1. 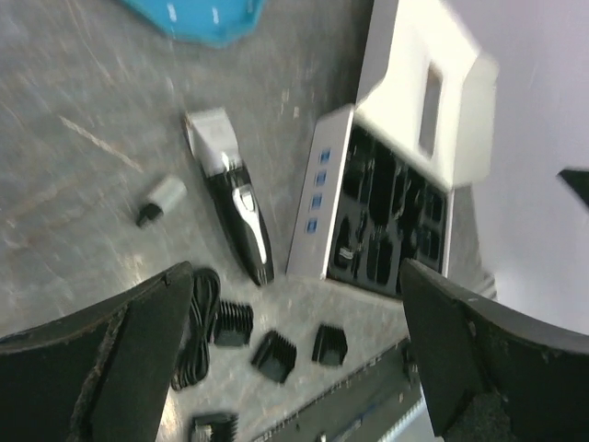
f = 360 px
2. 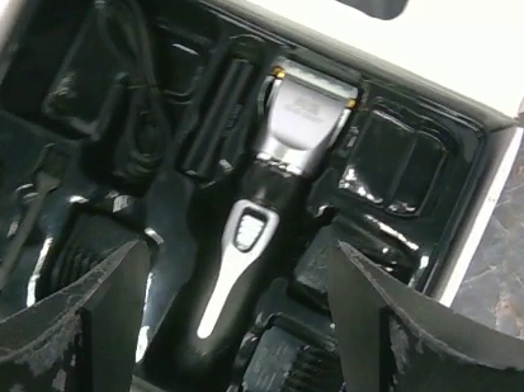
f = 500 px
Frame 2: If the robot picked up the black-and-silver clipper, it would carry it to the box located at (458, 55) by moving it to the right in the frame.
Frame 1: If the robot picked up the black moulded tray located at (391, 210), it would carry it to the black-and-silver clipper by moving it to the left in the frame.
